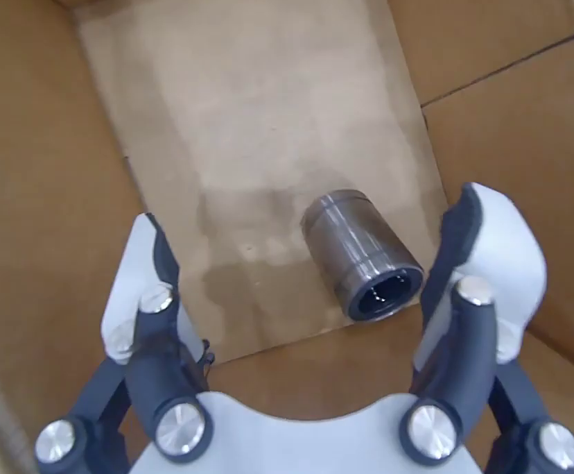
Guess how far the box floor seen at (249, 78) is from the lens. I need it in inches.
9.1 inches
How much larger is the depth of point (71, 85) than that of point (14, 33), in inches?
1.5 inches
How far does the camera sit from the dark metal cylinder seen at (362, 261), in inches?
7.2 inches
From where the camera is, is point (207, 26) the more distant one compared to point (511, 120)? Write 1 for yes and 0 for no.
1
